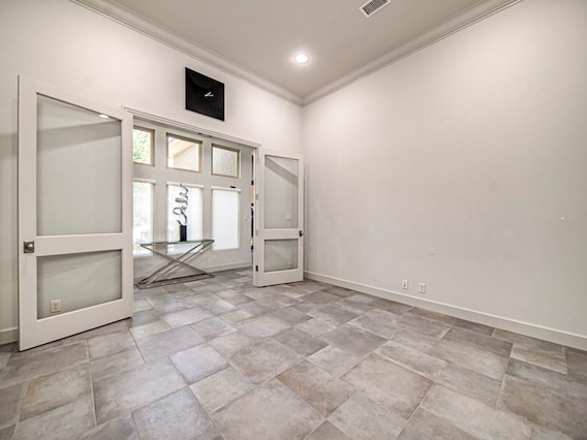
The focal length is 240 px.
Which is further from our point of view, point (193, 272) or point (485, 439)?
point (193, 272)

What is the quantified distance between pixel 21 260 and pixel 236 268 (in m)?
3.98

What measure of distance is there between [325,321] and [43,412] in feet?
7.50

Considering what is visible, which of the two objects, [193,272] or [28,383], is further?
[193,272]

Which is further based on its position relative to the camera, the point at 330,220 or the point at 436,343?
the point at 330,220

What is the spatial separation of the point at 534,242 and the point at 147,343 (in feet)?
12.8

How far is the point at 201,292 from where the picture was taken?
387cm

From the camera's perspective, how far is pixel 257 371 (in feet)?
6.13

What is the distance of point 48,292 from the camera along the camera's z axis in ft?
7.61

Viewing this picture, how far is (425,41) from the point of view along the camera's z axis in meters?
3.16

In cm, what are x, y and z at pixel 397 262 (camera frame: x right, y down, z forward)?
(147, 61, 347)

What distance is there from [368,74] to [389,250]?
2.73m

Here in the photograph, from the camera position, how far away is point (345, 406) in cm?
152

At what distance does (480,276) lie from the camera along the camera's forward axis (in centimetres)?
278

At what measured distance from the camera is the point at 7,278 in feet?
7.27

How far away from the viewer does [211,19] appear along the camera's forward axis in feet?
9.58

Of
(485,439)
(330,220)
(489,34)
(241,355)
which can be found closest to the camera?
(485,439)

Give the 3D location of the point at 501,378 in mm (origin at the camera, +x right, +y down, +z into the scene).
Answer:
(1550, 1183, 1826)

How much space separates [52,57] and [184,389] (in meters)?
3.35

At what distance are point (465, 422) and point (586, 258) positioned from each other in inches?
80.2

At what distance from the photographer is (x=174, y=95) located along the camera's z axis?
10.6 ft

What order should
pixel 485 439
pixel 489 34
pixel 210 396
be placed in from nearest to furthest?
pixel 485 439 → pixel 210 396 → pixel 489 34

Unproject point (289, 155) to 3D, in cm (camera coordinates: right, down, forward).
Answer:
(-7, -118, 443)
